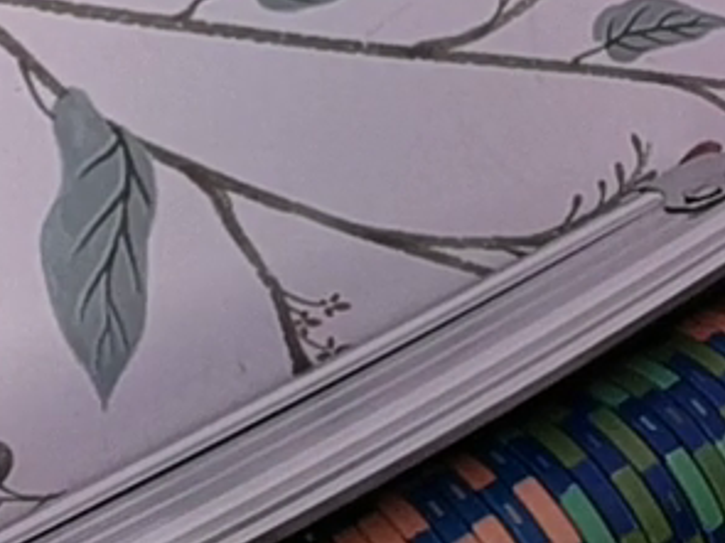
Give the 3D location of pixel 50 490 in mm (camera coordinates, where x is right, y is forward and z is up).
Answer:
(-44, 110, -31)

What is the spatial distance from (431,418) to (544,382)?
14 mm

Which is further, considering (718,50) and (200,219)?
(718,50)

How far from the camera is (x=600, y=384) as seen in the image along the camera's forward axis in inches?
4.03

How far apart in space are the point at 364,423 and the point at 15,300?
4.9 centimetres

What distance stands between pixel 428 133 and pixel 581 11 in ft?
0.105

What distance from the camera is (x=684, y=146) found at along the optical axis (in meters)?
0.134

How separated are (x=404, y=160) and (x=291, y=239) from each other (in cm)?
2.0

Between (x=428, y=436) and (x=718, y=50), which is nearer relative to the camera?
(x=428, y=436)

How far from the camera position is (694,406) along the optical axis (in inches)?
3.86

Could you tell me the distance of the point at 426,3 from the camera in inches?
4.53

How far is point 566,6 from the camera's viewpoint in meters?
0.122

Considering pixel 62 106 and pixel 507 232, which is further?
pixel 507 232

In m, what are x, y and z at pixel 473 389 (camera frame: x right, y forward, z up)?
(0.013, 0.096, -0.014)

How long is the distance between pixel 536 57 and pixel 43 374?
8.5 cm

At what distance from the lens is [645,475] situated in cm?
9.4

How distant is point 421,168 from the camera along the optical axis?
0.119 meters

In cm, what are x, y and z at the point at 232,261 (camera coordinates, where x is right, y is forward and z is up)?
(-1.8, 11.3, 0.1)

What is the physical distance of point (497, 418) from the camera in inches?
4.03

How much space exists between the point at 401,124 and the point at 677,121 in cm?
5.0

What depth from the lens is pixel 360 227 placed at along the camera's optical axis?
0.387 ft
